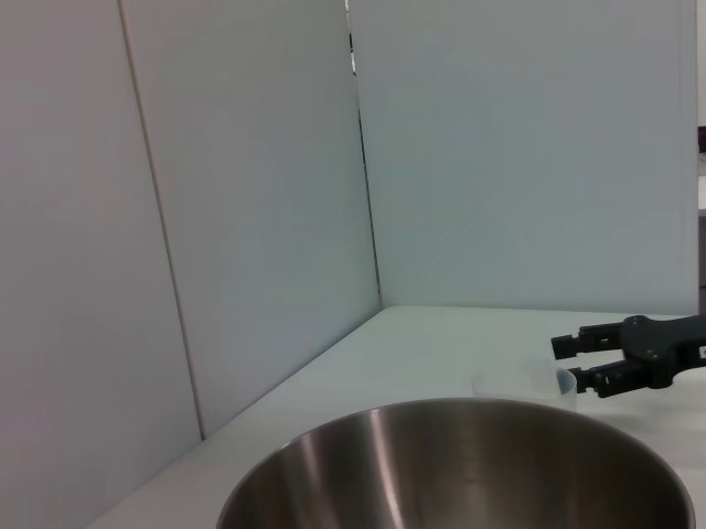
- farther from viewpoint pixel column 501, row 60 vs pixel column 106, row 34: pixel column 501, row 60
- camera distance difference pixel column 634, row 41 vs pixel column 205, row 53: 0.101 m
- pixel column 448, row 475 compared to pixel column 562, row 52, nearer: pixel column 448, row 475
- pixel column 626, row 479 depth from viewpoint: 0.350 m
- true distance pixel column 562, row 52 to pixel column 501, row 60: 0.068 m
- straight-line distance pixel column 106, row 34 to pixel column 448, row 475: 0.404 m
